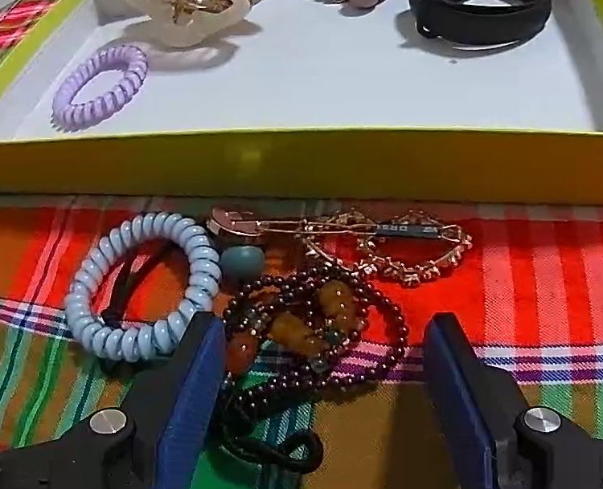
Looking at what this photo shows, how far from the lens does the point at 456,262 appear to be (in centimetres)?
13.5

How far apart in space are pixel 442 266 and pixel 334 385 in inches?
1.77

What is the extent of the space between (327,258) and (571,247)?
0.073 m

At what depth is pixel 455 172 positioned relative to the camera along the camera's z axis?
134mm

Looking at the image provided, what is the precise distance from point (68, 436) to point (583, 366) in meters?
0.119

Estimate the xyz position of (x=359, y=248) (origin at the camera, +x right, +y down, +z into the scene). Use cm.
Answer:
(1.7, 0.1, 14.5)

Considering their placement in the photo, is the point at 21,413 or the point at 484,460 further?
the point at 21,413

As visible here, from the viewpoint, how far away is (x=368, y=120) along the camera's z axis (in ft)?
0.564

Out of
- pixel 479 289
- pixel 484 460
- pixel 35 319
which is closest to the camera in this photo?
pixel 484 460

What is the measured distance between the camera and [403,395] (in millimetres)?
119

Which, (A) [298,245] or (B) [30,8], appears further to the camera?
(B) [30,8]

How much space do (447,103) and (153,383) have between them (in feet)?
0.454

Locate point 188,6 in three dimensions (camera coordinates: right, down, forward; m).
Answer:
(-0.055, -0.113, 0.214)

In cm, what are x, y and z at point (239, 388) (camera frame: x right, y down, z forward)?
(-1.6, 3.8, 12.8)

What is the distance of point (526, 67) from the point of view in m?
0.175

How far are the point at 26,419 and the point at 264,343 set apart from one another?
0.083 m

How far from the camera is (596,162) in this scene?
12.0 centimetres

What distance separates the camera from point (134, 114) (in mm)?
203

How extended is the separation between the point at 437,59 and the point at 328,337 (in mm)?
125

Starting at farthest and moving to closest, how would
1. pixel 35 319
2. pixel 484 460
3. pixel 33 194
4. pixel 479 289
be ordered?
1. pixel 33 194
2. pixel 35 319
3. pixel 479 289
4. pixel 484 460

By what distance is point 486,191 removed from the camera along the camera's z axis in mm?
139

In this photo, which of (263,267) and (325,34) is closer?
(263,267)

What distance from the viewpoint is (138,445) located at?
7.6 centimetres
